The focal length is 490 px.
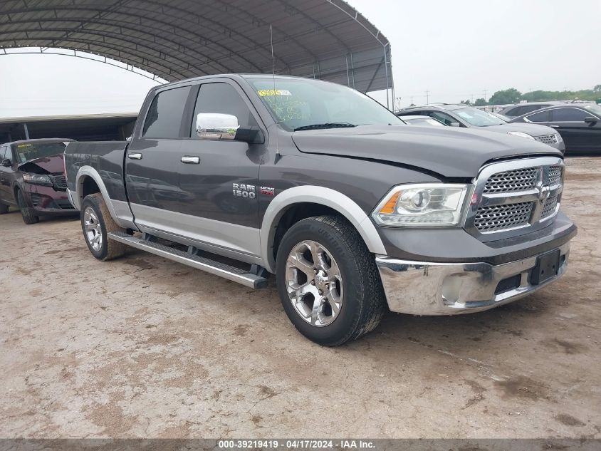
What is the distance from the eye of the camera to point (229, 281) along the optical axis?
4730 millimetres

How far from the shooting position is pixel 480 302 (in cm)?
276

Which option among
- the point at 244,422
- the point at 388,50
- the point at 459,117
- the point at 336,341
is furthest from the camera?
the point at 388,50

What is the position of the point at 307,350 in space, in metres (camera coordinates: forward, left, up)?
(3.19, -0.05, -0.81)

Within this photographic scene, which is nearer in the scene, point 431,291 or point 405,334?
point 431,291

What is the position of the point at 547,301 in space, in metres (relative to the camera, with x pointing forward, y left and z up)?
(3.77, -1.89, -0.58)

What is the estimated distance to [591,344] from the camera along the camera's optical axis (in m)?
3.05

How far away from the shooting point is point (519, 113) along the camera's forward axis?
15.0m

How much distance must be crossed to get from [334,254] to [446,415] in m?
1.06

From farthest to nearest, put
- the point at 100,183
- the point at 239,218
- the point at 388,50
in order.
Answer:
the point at 388,50 > the point at 100,183 > the point at 239,218

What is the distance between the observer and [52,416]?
261 centimetres

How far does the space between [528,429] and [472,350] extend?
82 centimetres

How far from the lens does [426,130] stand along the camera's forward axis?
3.32 metres

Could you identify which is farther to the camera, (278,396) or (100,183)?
(100,183)

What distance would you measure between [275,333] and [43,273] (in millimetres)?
3390

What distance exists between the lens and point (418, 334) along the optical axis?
3352mm

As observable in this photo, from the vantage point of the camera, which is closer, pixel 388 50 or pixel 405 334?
pixel 405 334

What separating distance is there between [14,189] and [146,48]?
77.1ft

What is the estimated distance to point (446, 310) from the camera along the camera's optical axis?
2745 millimetres

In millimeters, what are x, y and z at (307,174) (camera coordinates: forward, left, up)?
(3154, -48, 324)

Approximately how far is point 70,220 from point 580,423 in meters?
9.48

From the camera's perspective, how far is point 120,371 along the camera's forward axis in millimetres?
3062

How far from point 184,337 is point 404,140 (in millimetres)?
2031
